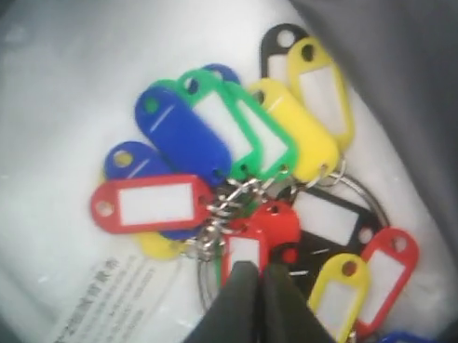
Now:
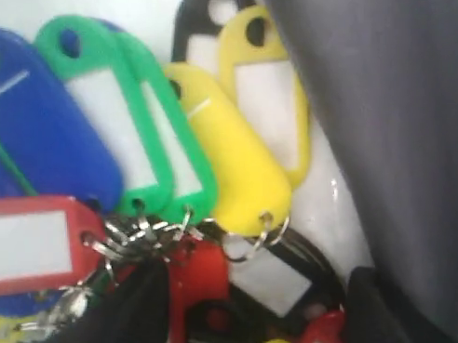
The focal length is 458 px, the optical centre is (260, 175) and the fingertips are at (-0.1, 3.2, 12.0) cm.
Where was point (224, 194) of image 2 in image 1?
[296, 155]
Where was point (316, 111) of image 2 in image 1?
[353, 85]
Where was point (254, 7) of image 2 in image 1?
[304, 38]
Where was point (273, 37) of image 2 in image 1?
[318, 53]
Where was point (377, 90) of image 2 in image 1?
[384, 66]
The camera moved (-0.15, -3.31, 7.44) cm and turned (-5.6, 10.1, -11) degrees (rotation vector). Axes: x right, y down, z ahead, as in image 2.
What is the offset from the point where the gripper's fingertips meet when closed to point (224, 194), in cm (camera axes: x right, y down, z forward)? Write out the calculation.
In image 1: (296, 155)
Lens distortion: small
Without the rotation = (296, 155) rotated by (5.6, -10.1, 11) degrees = (223, 109)
Parallax in y = 109 - 194 = -85 px
Pixels from centre = 109 - 175 = -66 px
Depth = (focal length * move down - pixels from centre * move ahead) / parallax = (458 * (-3.31) - (-66) * 7.44) / (-85) = (-1515.98 - (-491.04)) / (-85) = -1024.94 / (-85) = 12.1 cm
Right of the camera = (x - centre x) * depth / focal length = (224 - 260) * 12.1 / 458 = -1.0 cm
Down from the camera = (y - centre y) * depth / focal length = (194 - 175) * 12.1 / 458 = 0.5 cm
From the fingertips = (right, down, depth) - fingertips = (-1.0, 0.5, 12.1) - (-0.1, 3.2, 12.0) = (-0.9, -2.7, 0.1) cm
Between the fingers? no
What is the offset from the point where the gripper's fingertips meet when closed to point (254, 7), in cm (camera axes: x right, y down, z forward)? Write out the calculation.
In image 1: (304, 38)
Lens distortion: small
Without the rotation = (304, 38) rotated by (5.6, -10.1, 11) degrees = (254, -8)
Parallax in y = -8 - 7 = -15 px
Pixels from centre = -8 - 175 = -183 px
Depth = (focal length * move down - pixels from centre * move ahead) / parallax = (458 * (-3.31) - (-183) * 7.44) / (-15) = (-1515.98 - (-1361.52)) / (-15) = -154.46 / (-15) = 10.3 cm
Right of the camera = (x - centre x) * depth / focal length = (254 - 260) * 10.3 / 458 = -0.1 cm
Down from the camera = (y - centre y) * depth / focal length = (7 - 175) * 10.3 / 458 = -3.8 cm
From the fingertips = (right, down, depth) - fingertips = (-0.1, -3.8, 10.3) - (-0.1, 3.2, 12.0) = (0.0, -7.0, -1.7) cm
Between the fingers? no
